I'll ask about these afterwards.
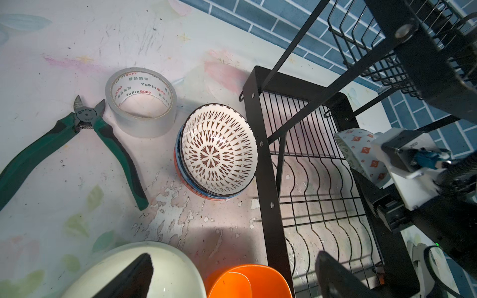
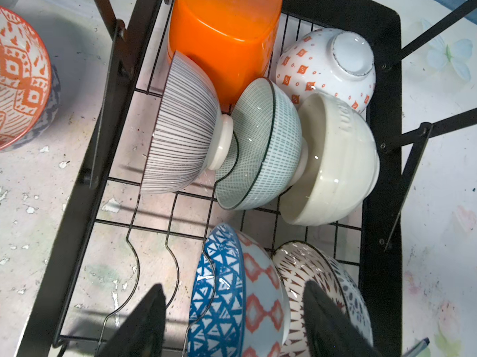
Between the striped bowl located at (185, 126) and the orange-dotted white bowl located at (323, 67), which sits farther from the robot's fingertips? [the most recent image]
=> the orange-dotted white bowl
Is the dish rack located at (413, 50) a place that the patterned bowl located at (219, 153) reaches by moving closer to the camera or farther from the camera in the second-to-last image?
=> closer
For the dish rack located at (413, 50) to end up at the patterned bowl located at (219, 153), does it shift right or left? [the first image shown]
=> left
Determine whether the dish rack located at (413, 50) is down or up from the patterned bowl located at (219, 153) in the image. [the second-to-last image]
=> up
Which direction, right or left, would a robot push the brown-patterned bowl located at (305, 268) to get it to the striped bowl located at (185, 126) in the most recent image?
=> left
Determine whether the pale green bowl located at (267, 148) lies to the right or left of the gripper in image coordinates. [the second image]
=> right
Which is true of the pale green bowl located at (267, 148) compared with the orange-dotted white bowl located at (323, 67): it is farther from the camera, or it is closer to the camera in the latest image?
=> closer
